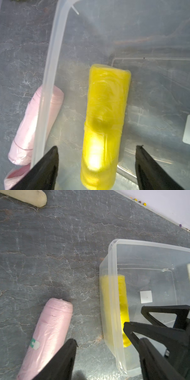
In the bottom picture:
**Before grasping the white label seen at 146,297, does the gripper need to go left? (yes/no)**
no

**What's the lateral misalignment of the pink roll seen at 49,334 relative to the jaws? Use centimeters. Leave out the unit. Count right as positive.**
-8.1

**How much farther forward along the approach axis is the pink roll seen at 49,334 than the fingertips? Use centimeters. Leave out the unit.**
4.5

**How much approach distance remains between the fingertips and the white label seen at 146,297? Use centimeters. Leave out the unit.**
18.4

